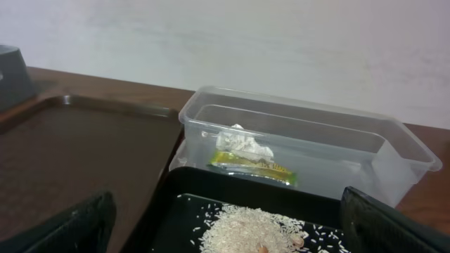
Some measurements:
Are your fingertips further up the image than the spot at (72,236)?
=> Yes
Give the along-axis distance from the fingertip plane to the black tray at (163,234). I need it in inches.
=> 4.4 inches
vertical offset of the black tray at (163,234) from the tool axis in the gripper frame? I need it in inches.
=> Down: 5.9 inches
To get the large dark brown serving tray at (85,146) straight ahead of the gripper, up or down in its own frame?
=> Down
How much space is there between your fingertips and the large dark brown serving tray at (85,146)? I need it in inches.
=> 14.3 inches
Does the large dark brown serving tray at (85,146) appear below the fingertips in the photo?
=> No
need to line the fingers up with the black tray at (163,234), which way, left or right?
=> Left
